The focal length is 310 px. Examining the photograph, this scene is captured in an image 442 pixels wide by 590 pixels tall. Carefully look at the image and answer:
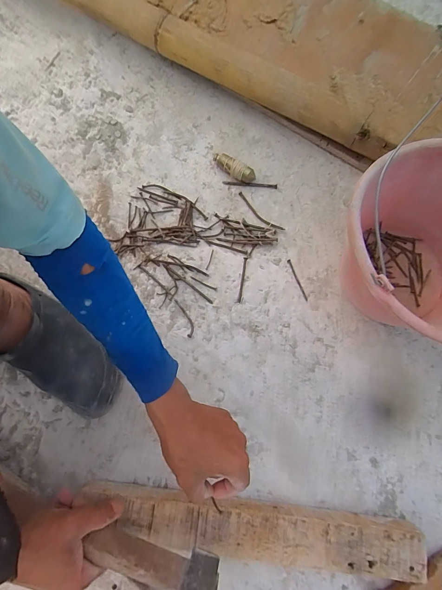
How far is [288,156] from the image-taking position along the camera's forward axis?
55.1 centimetres

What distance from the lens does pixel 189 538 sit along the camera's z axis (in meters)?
0.39

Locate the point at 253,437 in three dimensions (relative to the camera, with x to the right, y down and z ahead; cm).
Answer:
(4.8, 20.8, 44.6)

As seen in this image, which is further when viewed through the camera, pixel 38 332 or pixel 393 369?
pixel 393 369

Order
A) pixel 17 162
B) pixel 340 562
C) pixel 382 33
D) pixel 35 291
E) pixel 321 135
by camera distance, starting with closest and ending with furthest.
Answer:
pixel 17 162 → pixel 340 562 → pixel 35 291 → pixel 321 135 → pixel 382 33

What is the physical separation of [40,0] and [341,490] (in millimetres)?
1030

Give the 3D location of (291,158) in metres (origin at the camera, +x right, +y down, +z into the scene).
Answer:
(0.127, -0.244, 0.550)

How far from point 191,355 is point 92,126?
17.74 inches

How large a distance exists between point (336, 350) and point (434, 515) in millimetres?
252

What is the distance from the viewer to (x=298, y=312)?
0.49 metres

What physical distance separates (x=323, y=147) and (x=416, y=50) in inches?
10.40

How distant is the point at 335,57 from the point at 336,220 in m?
0.34

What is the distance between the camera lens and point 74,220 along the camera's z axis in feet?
0.91

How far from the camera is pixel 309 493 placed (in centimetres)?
42.9

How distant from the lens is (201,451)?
1.031 feet

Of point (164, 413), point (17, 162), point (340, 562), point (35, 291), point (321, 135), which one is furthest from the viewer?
point (321, 135)

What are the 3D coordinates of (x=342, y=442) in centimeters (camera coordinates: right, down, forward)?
(17.7, 21.5, 44.8)

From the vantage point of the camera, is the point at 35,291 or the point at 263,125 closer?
the point at 35,291

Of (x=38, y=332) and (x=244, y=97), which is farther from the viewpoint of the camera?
(x=244, y=97)

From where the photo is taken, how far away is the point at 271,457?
1.442ft

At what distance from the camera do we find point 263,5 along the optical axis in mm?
596

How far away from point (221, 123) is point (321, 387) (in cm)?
49.0

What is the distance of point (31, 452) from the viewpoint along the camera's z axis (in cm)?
44.0
